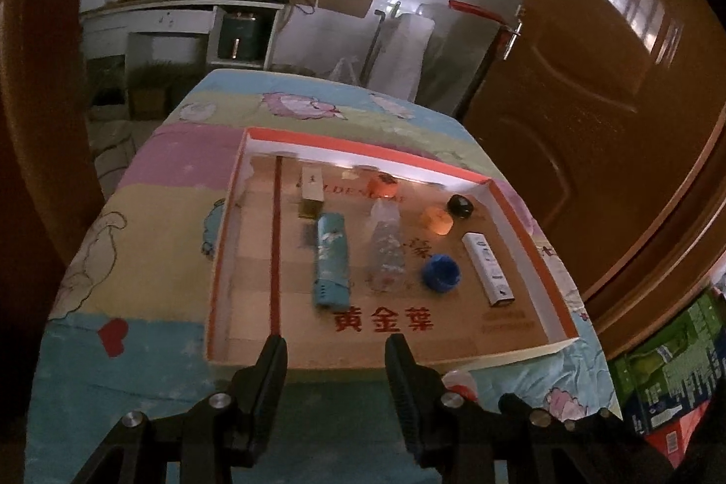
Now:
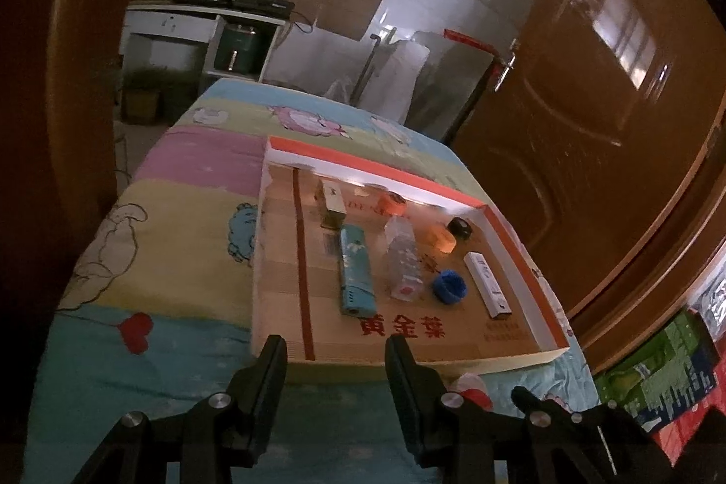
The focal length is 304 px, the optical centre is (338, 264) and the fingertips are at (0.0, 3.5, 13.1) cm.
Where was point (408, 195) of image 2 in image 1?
[403, 174]
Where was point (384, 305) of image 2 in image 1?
[364, 298]
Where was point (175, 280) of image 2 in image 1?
[150, 284]
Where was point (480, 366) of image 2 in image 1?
[474, 362]
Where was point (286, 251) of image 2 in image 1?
[260, 246]
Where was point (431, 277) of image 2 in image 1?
[421, 263]
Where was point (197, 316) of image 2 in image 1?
[168, 319]
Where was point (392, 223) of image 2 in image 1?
[377, 207]
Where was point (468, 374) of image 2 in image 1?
[457, 371]
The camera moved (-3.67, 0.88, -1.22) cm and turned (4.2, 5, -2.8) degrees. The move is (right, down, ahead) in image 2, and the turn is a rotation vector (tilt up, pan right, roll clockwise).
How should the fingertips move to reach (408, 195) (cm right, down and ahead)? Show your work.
In image 1: (403, 174)
Lens distortion: small
Without the rotation = (403, 174) rotated by (-4.2, -5, 2.8) degrees = (378, 201)
Disparity in x = 378 − 408 = -30 px
Pixels from centre = 378 − 338 = 40 px
Depth = (focal length × move right − pixels from centre × move ahead) / disparity = (304 × (-3.67) − 40 × (-1.22)) / (-30) = (-1115.68 − (-48.8)) / (-30) = -1066.88 / (-30) = 35.6 cm
Right of the camera ≈ 8.5 cm
Down from the camera ≈ -8.4 cm
Offset = (right, down, depth) − fingertips = (8.5, -8.4, 35.6) − (0.0, 3.5, 13.1) = (8.5, -11.9, 22.5) cm
If I closed now, would that point be between the fingertips? no
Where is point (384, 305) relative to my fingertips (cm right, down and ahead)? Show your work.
In image 1: (364, 298)
Lens distortion: small
Without the rotation = (364, 298) rotated by (-4.2, -5, 2.8) degrees = (335, 321)
Disparity in x = 335 − 384 = -49 px
Pixels from centre = 335 − 338 = -3 px
Depth = (focal length × move right − pixels from centre × move ahead) / disparity = (304 × (-3.67) − (-3) × (-1.22)) / (-49) = (-1115.68 − 3.66) / (-49) = -1119.34 / (-49) = 22.8 cm
Right of the camera = (x − centre x) × depth / focal length = (384 − 338) × 22.8 / 304 = 3.4 cm
Down from the camera = (y − centre y) × depth / focal length = (305 − 264) × 22.8 / 304 = 3.1 cm
Offset = (right, down, depth) − fingertips = (3.4, 3.1, 22.8) − (0.0, 3.5, 13.1) = (3.4, -0.4, 9.7) cm
If I closed now, would that point be between the fingertips? no
